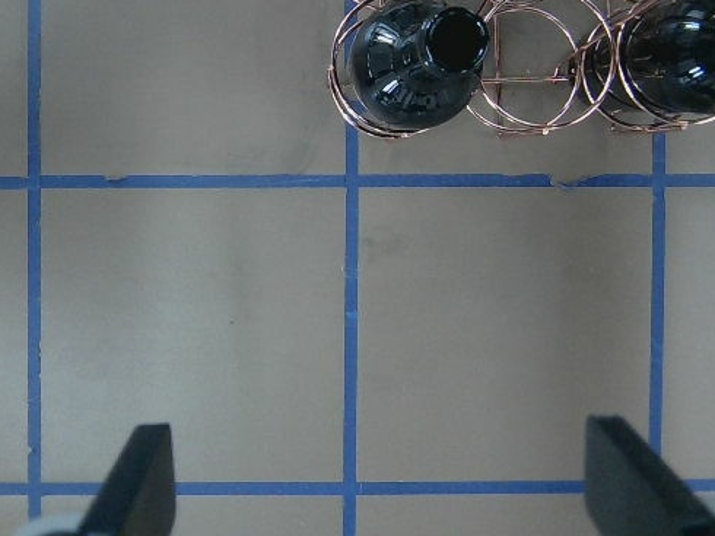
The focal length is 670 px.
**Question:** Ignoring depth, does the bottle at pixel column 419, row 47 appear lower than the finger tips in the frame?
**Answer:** No

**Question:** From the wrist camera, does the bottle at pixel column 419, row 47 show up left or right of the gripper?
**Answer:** Right

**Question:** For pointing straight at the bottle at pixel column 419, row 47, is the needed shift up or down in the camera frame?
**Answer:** Up

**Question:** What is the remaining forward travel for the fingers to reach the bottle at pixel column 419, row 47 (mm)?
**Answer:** 122 mm

